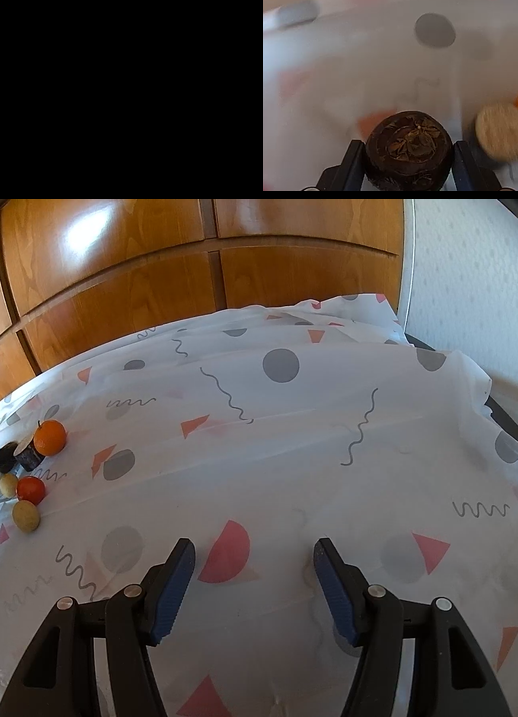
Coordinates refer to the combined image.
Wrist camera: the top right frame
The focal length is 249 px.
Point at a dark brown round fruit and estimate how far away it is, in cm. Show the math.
Position in the image: (408, 155)
Endpoints: (368, 135), (447, 176)
Apparent span = √((447 - 368)² + (176 - 135)²) = 89 px
Real span ≈ 4.0 cm
Depth = focal length × real span / apparent span = 249 × 4.0 / 89 = 11.2 cm
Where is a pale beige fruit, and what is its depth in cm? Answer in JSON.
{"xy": [503, 130], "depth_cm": 12.4}
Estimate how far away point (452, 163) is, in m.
0.110
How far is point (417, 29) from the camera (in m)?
0.176
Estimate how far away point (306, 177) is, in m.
0.118
